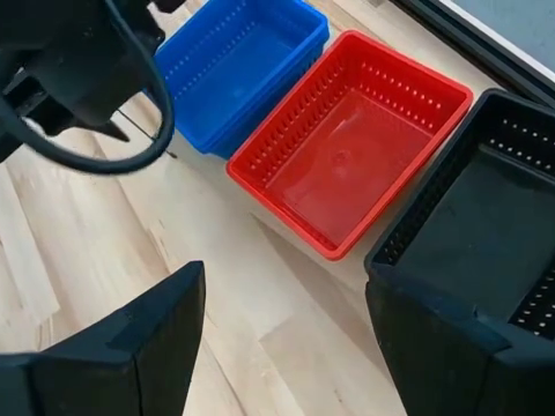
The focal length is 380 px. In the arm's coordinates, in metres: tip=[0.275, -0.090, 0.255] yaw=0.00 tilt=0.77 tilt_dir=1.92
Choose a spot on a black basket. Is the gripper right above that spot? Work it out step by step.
Black basket: pixel (513, 220)
Spot straight below the gripper: (359, 325)
Gap right in the image ≈ 0.126 m
Gap up in the image ≈ 0.071 m
Image right, in the arm's axes = (cos(yaw), sin(yaw)) = (cos(0.00), sin(0.00)) = (1.000, 0.000)
Image up, in the arm's axes = (-sin(yaw), cos(yaw)) = (0.000, 1.000)
Move = gap right · image right + gap up · image up = 0.126 · (1.000, 0.000) + 0.071 · (0.000, 1.000) = (0.126, 0.071) m
New position = tip + move = (0.275, -0.090) + (0.126, 0.071) = (0.401, -0.019) m
Length of the move = √(0.126² + 0.071²) = 0.145 m
Lined up (within 0.02 m)? 0.145 ≥ 0.02, so no
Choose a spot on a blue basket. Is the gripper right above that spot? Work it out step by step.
Blue basket: pixel (234, 64)
Spot straight below the gripper: (359, 325)
Gap right in the image ≈ -0.101 m
Gap up in the image ≈ 0.267 m
Image right, in the arm's axes = (cos(yaw), sin(yaw)) = (cos(0.00), sin(0.00)) = (1.000, 0.000)
Image up, in the arm's axes = (-sin(yaw), cos(yaw)) = (0.000, 1.000)
Move = gap right · image right + gap up · image up = -0.101 · (1.000, 0.000) + 0.267 · (0.000, 1.000) = (-0.101, 0.267) m
New position = tip + move = (0.275, -0.090) + (-0.101, 0.267) = (0.174, 0.177) m
Length of the move = √((-0.101)² + 0.267²) = 0.285 m
Lined up (within 0.02 m)? 0.285 ≥ 0.02, so no
